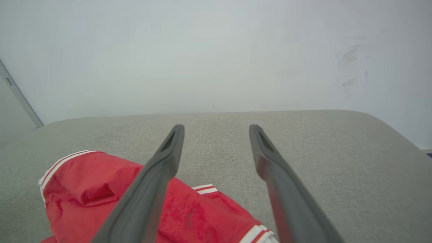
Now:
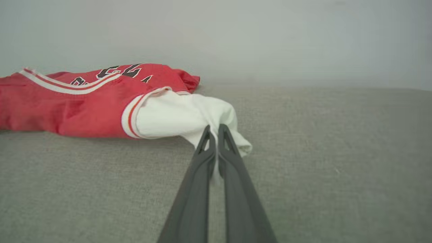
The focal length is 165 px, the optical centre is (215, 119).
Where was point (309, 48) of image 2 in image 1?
[283, 90]
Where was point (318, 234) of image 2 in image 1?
[280, 144]
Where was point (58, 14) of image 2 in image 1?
[144, 74]
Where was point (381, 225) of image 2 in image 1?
[307, 142]
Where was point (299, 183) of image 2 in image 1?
[273, 133]
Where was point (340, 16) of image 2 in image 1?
[295, 73]
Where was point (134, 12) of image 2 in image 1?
[188, 74]
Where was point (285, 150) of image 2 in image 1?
[268, 125]
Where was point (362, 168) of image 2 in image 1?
[301, 128]
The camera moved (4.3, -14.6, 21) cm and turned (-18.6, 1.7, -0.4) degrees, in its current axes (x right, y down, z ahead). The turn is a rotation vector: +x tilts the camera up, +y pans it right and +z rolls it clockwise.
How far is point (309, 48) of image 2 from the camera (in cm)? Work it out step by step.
In image 1: (283, 90)
Lens distortion: small
With the camera's turn undone = (283, 90) rotated by (18.6, -1.7, 0.4) degrees = (285, 31)
Disparity in x = 285 - 309 = -24 px
Pixels from centre = 285 - 215 = 70 px
Depth = (focal length * move right - pixels from centre * move ahead) / disparity = (165 * 4.3 - 70 * 21) / (-24) = (709.5 - 1470) / (-24) = -760.5 / (-24) = 31.7 cm
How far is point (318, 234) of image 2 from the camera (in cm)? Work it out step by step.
In image 1: (280, 144)
Lens distortion: too large to triangulate
Depth by eye ~ 12.1 cm
